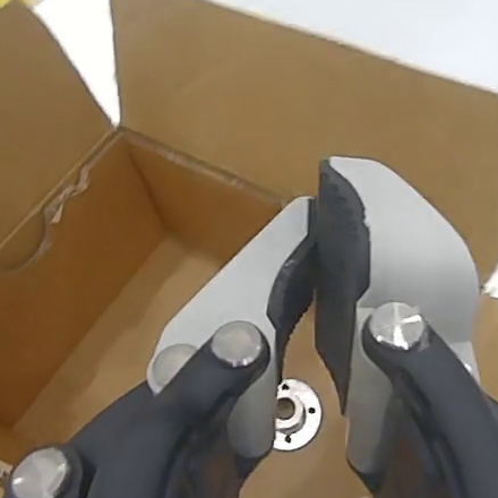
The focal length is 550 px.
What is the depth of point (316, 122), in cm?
34.5
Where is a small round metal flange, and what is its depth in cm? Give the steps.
Location: (294, 417)
Edge pixels: (296, 450), (301, 381)
Size in the image = √((301 - 296)² + (450 - 381)²) = 69 px
Actual size ≈ 5.5 cm
Depth = focal length · actual size / size in the image = 550 · 5.5 / 69 = 43.8 cm
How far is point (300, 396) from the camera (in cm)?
46.4
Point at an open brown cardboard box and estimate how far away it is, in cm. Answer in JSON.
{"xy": [252, 76], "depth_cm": 35.0}
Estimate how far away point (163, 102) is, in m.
0.40
